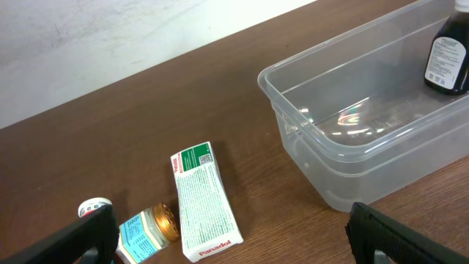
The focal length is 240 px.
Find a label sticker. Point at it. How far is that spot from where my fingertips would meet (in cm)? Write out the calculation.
Where the fingertips would meet: at (233, 216), depth ≈ 9.5 cm
Label sticker: at (448, 50), depth ≈ 24.7 cm
Ahead = object depth - fingertip depth = 24.7 - 9.5 = 15.2 cm
Right of the fingertips ≈ 22.5 cm
Down from the fingertips ≈ -12.0 cm
Total distance = sqrt(ahead^2 + right^2 + down^2) = sqrt(15.2^2 + 22.5^2 + (-12.0)^2) = 29.7 cm
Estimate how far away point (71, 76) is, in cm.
52.5
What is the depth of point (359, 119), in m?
0.284
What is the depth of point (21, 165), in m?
0.408
